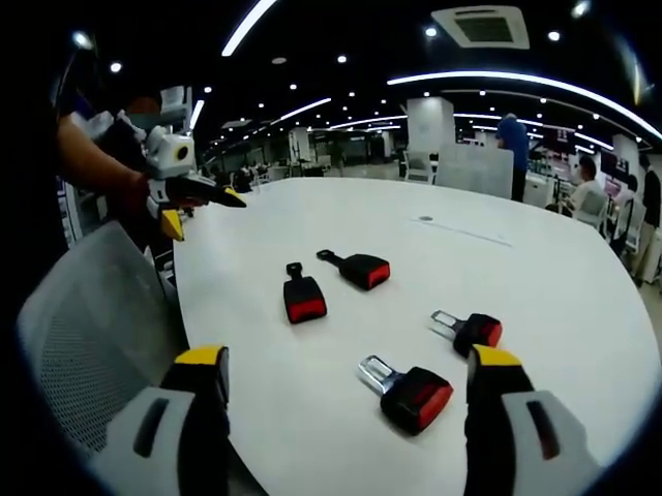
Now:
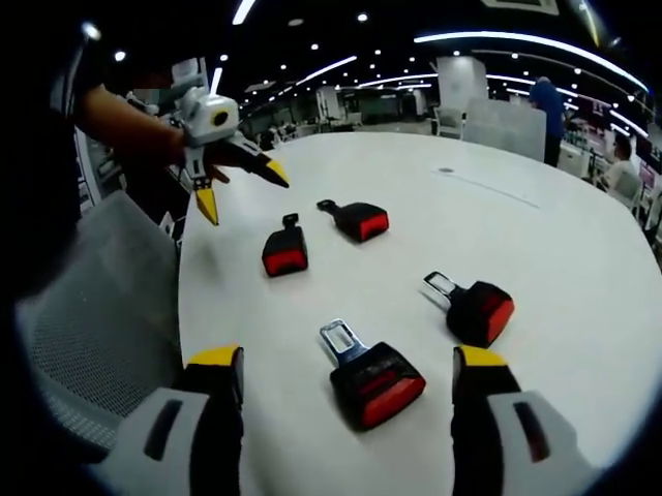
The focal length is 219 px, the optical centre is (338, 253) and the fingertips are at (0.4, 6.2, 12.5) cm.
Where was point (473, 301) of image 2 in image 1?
[472, 329]
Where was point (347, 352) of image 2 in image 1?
[387, 379]
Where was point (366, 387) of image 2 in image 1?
[416, 399]
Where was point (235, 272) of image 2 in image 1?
[253, 319]
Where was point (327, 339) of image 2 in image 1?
[366, 371]
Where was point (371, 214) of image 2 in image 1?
[376, 265]
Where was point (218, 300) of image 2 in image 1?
[245, 345]
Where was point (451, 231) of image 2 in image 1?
[441, 276]
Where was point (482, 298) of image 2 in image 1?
[479, 325]
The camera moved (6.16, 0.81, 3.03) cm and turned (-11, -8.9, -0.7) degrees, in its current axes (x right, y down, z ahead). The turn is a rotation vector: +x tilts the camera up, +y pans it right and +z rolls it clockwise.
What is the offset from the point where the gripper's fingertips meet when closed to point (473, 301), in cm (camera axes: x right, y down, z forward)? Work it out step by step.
In image 1: (472, 329)
Lens distortion: too large to triangulate
Depth ~ 14.1 cm
Right of the camera ~ 10.3 cm
Down from the camera ~ 3.7 cm
Offset = (right, down, depth) - fingertips = (10.3, 3.7, 14.1) - (0.4, 6.2, 12.5) = (9.9, -2.5, 1.6) cm
Between the fingers? no
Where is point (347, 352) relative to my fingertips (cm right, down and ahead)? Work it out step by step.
In image 1: (387, 379)
Lens distortion: too large to triangulate
Depth ~ 14.7 cm
Right of the camera ~ 0.6 cm
Down from the camera ~ 7.2 cm
Offset = (right, down, depth) - fingertips = (0.6, 7.2, 14.7) - (0.4, 6.2, 12.5) = (0.2, 1.0, 2.2) cm
Between the fingers? no
